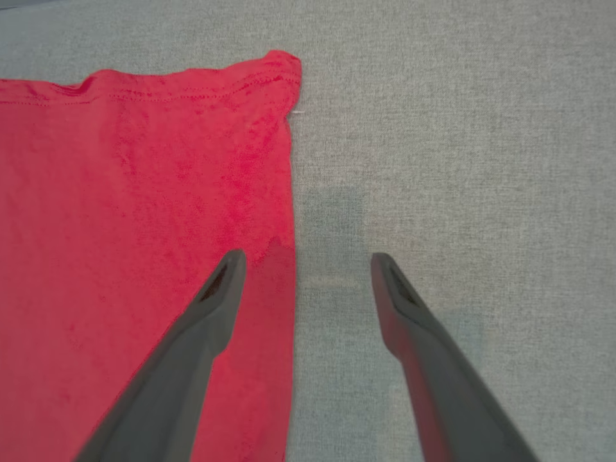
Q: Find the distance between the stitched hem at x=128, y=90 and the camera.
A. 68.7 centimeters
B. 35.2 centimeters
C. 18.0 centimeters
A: C.
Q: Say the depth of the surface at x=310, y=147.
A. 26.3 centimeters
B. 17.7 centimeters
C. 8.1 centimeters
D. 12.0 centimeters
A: B.
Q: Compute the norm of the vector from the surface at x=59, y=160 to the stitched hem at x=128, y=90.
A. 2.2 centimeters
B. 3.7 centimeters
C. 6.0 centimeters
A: C.
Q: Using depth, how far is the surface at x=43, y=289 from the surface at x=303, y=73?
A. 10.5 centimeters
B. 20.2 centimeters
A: B.
